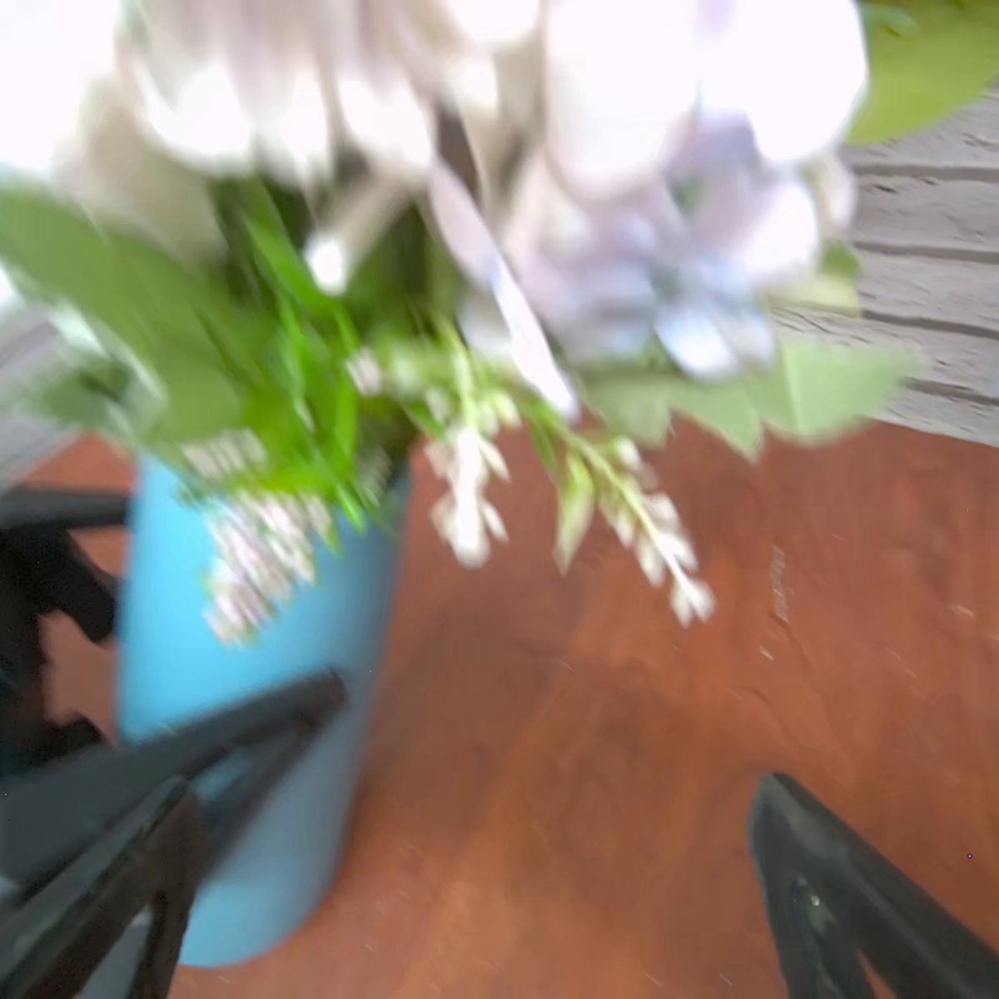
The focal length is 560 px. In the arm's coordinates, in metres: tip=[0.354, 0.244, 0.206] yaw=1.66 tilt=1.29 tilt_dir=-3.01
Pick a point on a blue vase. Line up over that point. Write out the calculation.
Blue vase: at (186, 674)
Spot straight below the gripper: below the image
Offset right in the image ≈ -0.091 m
Offset up in the image ≈ 0.048 m
Image right, in the arm's axes = (cos(yaw), sin(yaw)) = (cos(1.66), sin(1.66)) = (-0.089, 0.996)
Image up, in the arm's axes = (-sin(yaw), cos(yaw)) = (-0.996, -0.089)
Move = offset right × image right + offset up × image up = -0.091 × (-0.089, 0.996) + 0.048 × (-0.996, -0.089) = (-0.040, -0.095) m
Target = tip + move = (0.354, 0.244) + (-0.040, -0.095) = (0.314, 0.149) m
Distance to move = √((-0.040)² + (-0.095)²) = 0.103 m
Lined up already (within 0.02 m)? 0.103 ≥ 0.02, so no
